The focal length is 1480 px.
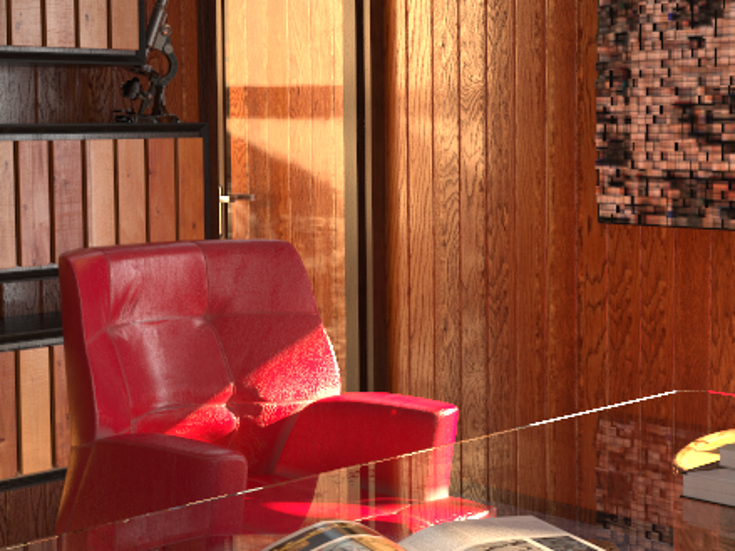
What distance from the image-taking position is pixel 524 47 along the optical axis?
444 centimetres

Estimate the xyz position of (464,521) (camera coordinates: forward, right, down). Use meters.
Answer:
(2.04, 0.13, 0.34)

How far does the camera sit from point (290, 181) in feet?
16.8

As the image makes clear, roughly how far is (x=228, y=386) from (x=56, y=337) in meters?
0.86

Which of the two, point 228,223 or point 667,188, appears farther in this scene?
point 228,223

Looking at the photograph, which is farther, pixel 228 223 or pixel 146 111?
pixel 228 223

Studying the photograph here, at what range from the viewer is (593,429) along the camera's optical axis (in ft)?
8.97

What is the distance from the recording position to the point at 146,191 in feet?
13.0

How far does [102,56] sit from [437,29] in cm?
126

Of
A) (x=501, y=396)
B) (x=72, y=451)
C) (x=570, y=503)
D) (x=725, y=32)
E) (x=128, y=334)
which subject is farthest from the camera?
(x=501, y=396)

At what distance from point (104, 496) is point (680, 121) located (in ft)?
6.52

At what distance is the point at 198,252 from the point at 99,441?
0.57 metres

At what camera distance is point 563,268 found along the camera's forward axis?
4.40 meters

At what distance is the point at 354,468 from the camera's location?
8.11ft

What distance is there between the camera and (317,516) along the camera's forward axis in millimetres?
2178

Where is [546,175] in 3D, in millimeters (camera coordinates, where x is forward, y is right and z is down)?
(4418, 537, -301)

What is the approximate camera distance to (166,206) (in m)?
3.98

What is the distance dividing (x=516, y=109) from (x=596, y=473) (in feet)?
7.37

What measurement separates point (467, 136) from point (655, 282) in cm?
83

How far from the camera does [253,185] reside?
17.2ft

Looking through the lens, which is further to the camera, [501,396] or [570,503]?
[501,396]

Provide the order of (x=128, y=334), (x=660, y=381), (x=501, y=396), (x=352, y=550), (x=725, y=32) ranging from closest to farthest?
1. (x=352, y=550)
2. (x=128, y=334)
3. (x=725, y=32)
4. (x=660, y=381)
5. (x=501, y=396)

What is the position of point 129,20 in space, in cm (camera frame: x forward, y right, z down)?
(386, -61, -66)
